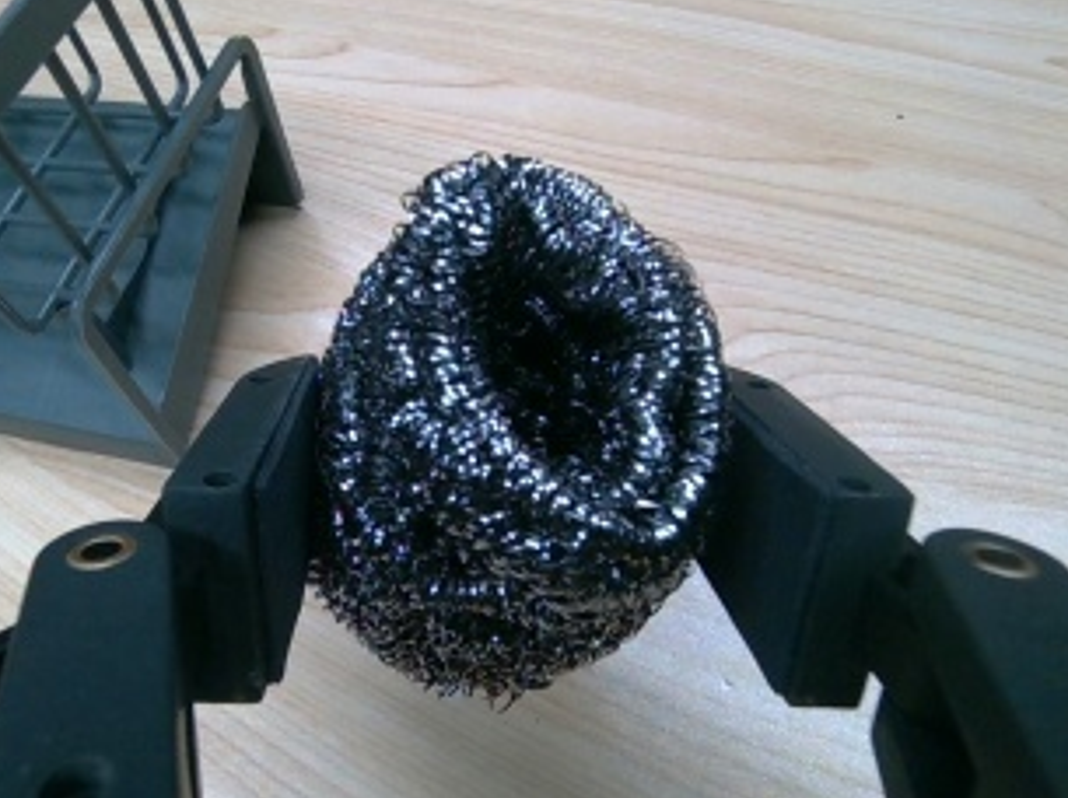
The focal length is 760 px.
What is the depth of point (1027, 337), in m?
0.186
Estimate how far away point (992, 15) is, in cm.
24.7
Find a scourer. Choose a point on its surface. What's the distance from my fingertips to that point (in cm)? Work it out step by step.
Where the fingertips would meet: at (500, 435), depth ~ 11.2 cm
Scourer: at (474, 512), depth ~ 7.5 cm
Ahead = object depth - fingertip depth = 7.5 - 11.2 = -3.7 cm
Right of the fingertips ~ -0.5 cm
Down from the fingertips ~ 0.5 cm
Distance = sqrt(ahead**2 + right**2 + down**2) = sqrt((-3.7)**2 + (-0.5)**2 + 0.5**2) = 3.8 cm
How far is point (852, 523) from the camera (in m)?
0.071
